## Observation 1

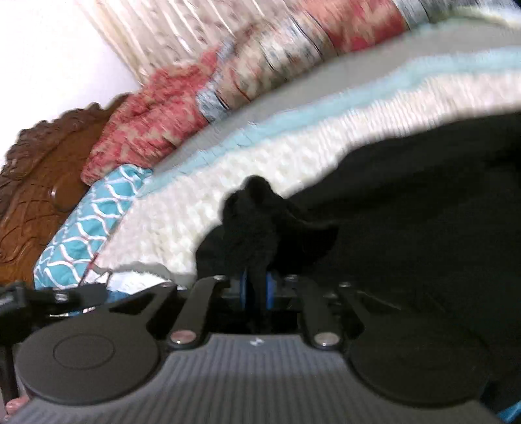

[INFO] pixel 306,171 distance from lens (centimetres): 28.7
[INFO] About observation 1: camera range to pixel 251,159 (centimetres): 40.0
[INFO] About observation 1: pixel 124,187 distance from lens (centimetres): 76.3
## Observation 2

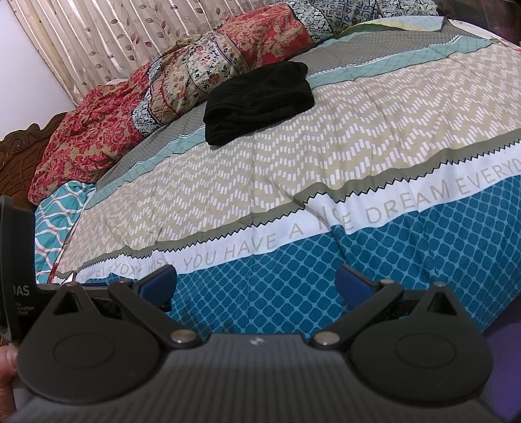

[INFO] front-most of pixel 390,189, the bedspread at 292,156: pixel 390,189
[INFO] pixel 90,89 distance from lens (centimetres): 118.9
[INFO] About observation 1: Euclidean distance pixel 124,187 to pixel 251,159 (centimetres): 57.9
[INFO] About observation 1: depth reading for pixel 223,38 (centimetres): 108.1
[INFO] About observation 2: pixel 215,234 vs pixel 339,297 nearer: pixel 339,297
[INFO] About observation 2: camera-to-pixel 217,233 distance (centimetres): 31.3
